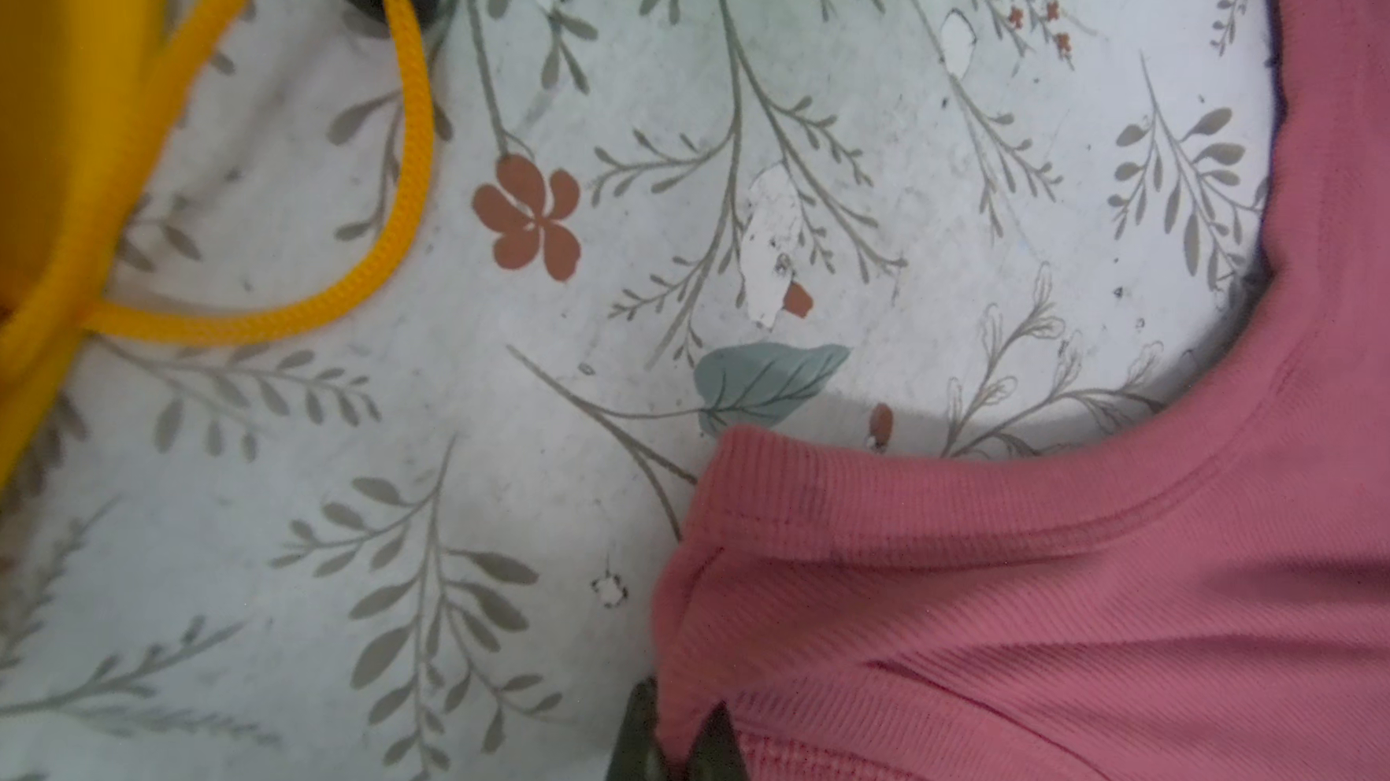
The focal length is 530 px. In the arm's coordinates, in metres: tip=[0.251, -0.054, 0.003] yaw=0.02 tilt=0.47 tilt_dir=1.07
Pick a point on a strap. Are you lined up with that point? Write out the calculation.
Strap: pixel (58, 304)
Going straight down, the gripper lands at: (672, 708)
Error right in the image: about -0.079 m
Error up in the image: about 0.065 m
Image right, in the arm's axes = (cos(yaw), sin(yaw)) = (cos(0.02), sin(0.02)) = (1.000, 0.020)
Image up, in the arm's axes = (-sin(yaw), cos(yaw)) = (-0.020, 1.000)
Move = error right * image right + error up * image up = -0.079 * (1.000, 0.020) + 0.065 * (-0.020, 1.000) = (-0.080, 0.063) m
New position = tip + move = (0.251, -0.054) + (-0.080, 0.063) = (0.171, 0.009) m
Distance to move = sqrt((-0.080)^2 + 0.063^2) = 0.102 m
Lined up (within 0.02 m)? 0.102 >= 0.02, so no
